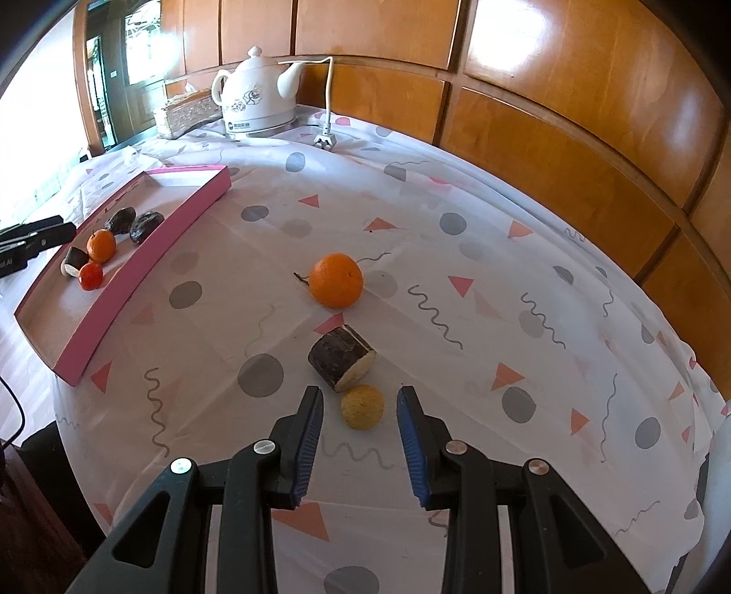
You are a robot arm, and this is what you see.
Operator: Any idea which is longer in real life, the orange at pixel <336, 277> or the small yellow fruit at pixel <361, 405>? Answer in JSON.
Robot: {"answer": "orange"}
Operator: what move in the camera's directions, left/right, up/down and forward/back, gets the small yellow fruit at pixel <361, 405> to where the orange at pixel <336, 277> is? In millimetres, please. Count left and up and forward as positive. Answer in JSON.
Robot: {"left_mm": 17, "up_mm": 77, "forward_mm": 40}
